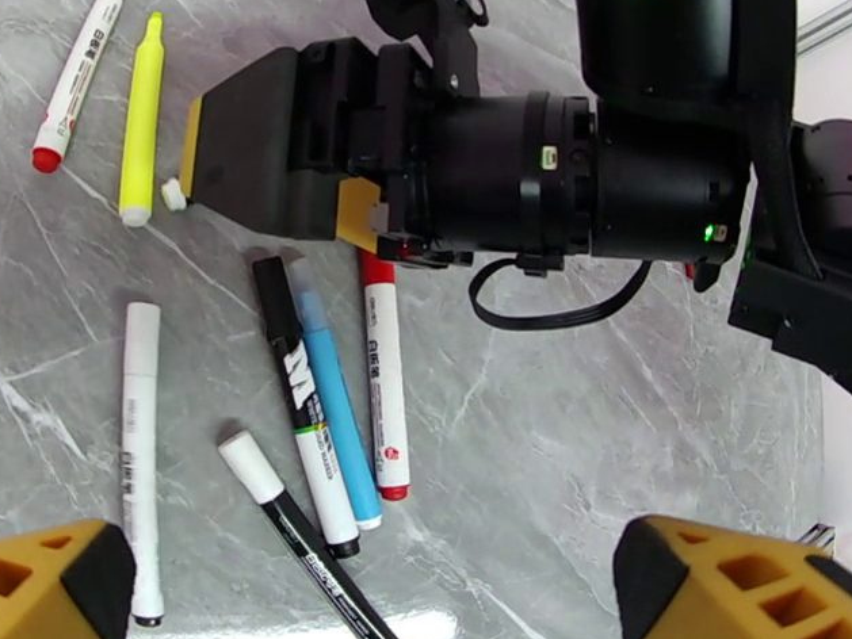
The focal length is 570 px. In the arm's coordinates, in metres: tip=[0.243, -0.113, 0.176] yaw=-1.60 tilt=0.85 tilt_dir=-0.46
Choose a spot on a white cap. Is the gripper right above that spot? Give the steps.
White cap: pixel (243, 455)
Spot straight below the gripper: (219, 480)
Gap right in the image ≈ 0.009 m
Gap up in the image ≈ 0.013 m
Image right, in the arm's axes = (cos(yaw), sin(yaw)) = (cos(-1.60), sin(-1.60)) = (-0.029, -1.000)
Image up, in the arm's axes = (-sin(yaw), cos(yaw)) = (1.000, -0.029)
Move = gap right * image right + gap up * image up = 0.009 * (-0.029, -1.000) + 0.013 * (1.000, -0.029) = (0.013, -0.009) m
Target = tip + move = (0.243, -0.113) + (0.013, -0.009) = (0.256, -0.122) m
Length of the move = sqrt(0.013^2 + (-0.009)^2) = 0.016 m
Lined up (within 0.02 m)? 0.016 < 0.02, so yes
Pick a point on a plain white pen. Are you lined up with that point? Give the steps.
Plain white pen: pixel (145, 318)
Spot straight below the gripper: (219, 480)
Gap right in the image ≈ -0.037 m
Gap up in the image ≈ 0.070 m
Image right, in the arm's axes = (cos(yaw), sin(yaw)) = (cos(-1.60), sin(-1.60)) = (-0.029, -1.000)
Image up, in the arm's axes = (-sin(yaw), cos(yaw)) = (1.000, -0.029)
Move = gap right * image right + gap up * image up = -0.037 * (-0.029, -1.000) + 0.070 * (1.000, -0.029) = (0.071, 0.035) m
Target = tip + move = (0.243, -0.113) + (0.071, 0.035) = (0.314, -0.078) m
Length of the move = sqrt(0.071^2 + 0.035^2) = 0.079 m
Lined up (within 0.02 m)? 0.079 >= 0.02, so no
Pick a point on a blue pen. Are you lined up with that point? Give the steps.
Blue pen: pixel (317, 337)
Spot straight below the gripper: (219, 480)
Gap right in the image ≈ 0.042 m
Gap up in the image ≈ 0.068 m
Image right, in the arm's axes = (cos(yaw), sin(yaw)) = (cos(-1.60), sin(-1.60)) = (-0.029, -1.000)
Image up, in the arm's axes = (-sin(yaw), cos(yaw)) = (1.000, -0.029)
Move = gap right * image right + gap up * image up = 0.042 * (-0.029, -1.000) + 0.068 * (1.000, -0.029) = (0.067, -0.044) m
Target = tip + move = (0.243, -0.113) + (0.067, -0.044) = (0.310, -0.157) m
Length of the move = sqrt(0.067^2 + (-0.044)^2) = 0.080 m
Lined up (within 0.02 m)? 0.080 >= 0.02, so no
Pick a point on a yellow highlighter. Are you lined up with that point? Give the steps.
Yellow highlighter: pixel (137, 169)
Spot straight below the gripper: (219, 480)
Gap right in the image ≈ -0.051 m
Gap up in the image ≈ 0.136 m
Image right, in the arm's axes = (cos(yaw), sin(yaw)) = (cos(-1.60), sin(-1.60)) = (-0.029, -1.000)
Image up, in the arm's axes = (-sin(yaw), cos(yaw)) = (1.000, -0.029)
Move = gap right * image right + gap up * image up = -0.051 * (-0.029, -1.000) + 0.136 * (1.000, -0.029) = (0.137, 0.047) m
Target = tip + move = (0.243, -0.113) + (0.137, 0.047) = (0.380, -0.066) m
Length of the move = sqrt(0.137^2 + 0.047^2) = 0.145 m
Lined up (within 0.02 m)? 0.145 >= 0.02, so no
